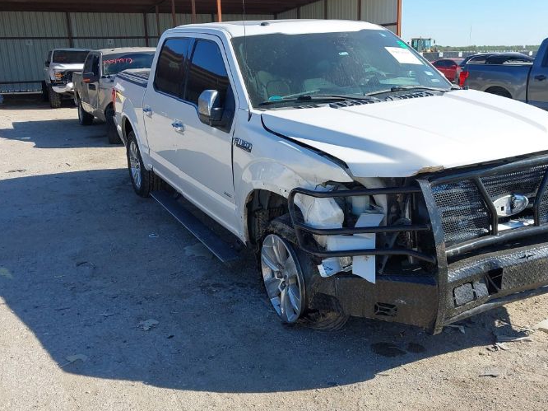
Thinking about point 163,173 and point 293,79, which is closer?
point 293,79

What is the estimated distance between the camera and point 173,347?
145 inches

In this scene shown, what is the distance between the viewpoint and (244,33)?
14.7 ft

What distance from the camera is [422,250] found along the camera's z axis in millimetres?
2987

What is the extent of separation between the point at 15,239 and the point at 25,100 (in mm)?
21133

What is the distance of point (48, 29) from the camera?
29207 mm

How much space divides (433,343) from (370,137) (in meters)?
1.44

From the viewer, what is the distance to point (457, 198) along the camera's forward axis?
3.04m

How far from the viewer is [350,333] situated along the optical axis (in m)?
3.74

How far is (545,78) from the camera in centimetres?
1008

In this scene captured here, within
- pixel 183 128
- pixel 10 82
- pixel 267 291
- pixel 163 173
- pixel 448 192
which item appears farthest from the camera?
pixel 10 82

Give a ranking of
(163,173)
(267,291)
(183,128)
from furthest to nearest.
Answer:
(163,173), (183,128), (267,291)

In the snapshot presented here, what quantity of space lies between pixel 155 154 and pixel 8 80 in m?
26.2

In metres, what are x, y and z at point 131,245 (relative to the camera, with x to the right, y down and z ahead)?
(-1.43, 0.40, 5.61)

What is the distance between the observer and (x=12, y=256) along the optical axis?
5.44m

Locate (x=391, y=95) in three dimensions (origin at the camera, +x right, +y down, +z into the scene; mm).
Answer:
(889, -830, 4157)

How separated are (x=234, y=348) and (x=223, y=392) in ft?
1.51

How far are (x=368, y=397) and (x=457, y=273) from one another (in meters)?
0.86

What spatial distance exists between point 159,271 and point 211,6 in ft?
89.9

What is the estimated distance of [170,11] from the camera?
30.3 meters

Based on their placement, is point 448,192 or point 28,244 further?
point 28,244

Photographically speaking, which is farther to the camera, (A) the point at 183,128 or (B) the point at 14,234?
(B) the point at 14,234

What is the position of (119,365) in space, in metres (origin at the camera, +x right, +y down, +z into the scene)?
(-0.97, 1.00, 3.51)
